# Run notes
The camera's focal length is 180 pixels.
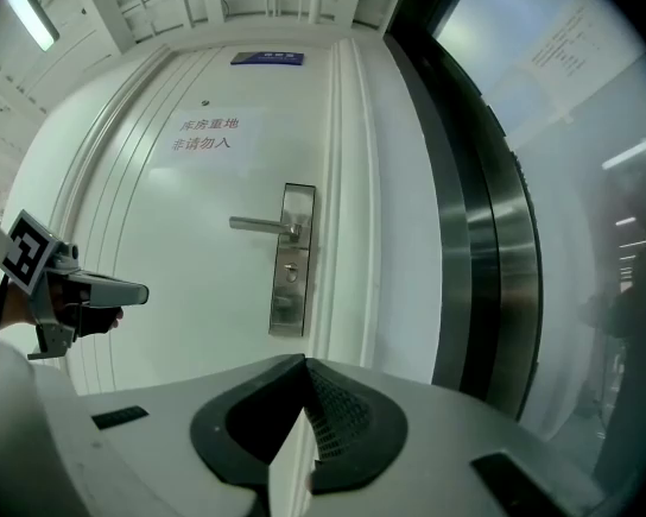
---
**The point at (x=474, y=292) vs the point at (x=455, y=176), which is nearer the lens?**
The point at (x=474, y=292) is closest.

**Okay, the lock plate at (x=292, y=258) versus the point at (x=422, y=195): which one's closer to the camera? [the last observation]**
The closer one is the lock plate at (x=292, y=258).

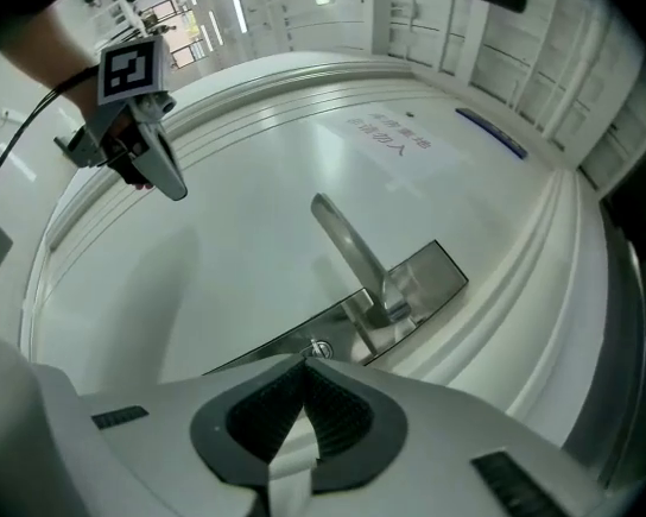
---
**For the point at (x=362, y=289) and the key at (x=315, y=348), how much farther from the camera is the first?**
About 3.1 cm further away.

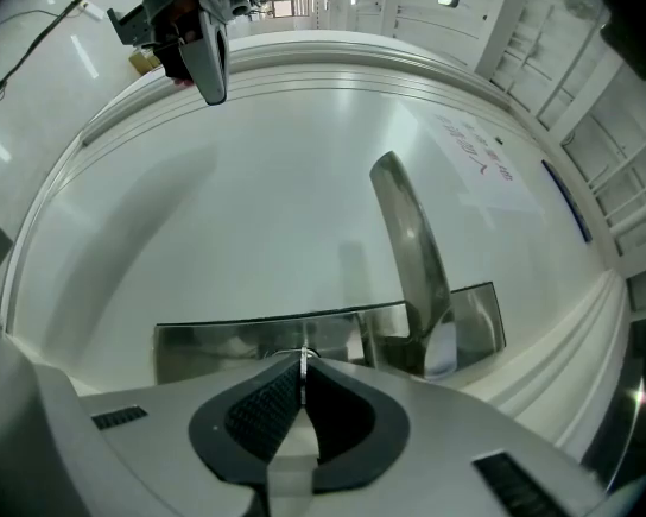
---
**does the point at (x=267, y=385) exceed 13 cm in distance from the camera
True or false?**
false

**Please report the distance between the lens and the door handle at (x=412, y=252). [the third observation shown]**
8.8 cm or so.

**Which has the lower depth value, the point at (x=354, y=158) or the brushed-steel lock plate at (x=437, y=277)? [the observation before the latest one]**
Closer: the brushed-steel lock plate at (x=437, y=277)

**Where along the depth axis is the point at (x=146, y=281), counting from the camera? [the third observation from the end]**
30.5 cm, roughly.

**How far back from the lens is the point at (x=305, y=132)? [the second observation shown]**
It's roughly 35.9 cm from the lens.

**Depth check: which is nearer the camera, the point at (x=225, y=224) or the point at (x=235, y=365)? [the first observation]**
That would be the point at (x=235, y=365).

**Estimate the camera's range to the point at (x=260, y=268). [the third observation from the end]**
Estimated at 35.8 cm.

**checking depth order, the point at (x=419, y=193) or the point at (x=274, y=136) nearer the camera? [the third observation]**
The point at (x=419, y=193) is in front.

